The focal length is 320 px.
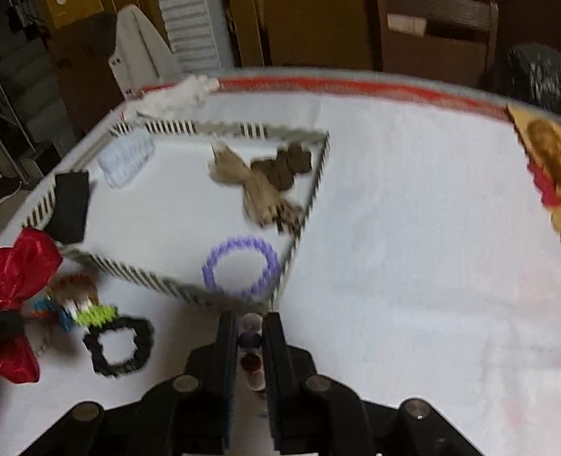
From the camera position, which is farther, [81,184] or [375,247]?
[81,184]

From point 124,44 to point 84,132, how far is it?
0.409 m

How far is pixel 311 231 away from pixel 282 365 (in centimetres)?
22.6

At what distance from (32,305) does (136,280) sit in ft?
0.468

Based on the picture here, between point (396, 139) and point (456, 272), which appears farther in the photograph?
point (396, 139)

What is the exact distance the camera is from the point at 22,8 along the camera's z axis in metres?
1.994

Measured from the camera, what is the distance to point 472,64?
0.742 meters

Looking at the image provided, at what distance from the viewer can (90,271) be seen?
292 mm

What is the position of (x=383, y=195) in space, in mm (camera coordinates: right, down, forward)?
(112, -35, 337)

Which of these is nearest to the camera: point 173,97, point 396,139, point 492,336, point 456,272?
point 492,336

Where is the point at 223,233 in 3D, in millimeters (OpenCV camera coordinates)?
(-56, 5, 313)

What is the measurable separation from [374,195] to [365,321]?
14.6 cm

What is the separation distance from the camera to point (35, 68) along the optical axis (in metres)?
1.997

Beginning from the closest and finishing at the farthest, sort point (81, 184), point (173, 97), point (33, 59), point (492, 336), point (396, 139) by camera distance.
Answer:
point (492, 336) → point (81, 184) → point (396, 139) → point (173, 97) → point (33, 59)

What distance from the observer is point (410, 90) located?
0.508 m

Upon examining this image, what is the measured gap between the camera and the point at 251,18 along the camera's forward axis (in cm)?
92.8

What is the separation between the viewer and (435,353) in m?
0.219

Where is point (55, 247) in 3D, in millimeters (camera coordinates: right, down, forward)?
(-154, 13, 182)

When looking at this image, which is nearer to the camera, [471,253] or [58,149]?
[471,253]

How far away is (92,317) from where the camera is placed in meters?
0.239

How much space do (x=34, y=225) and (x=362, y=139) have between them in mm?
441

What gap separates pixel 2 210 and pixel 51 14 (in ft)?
4.949

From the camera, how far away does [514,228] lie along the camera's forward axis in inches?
11.52
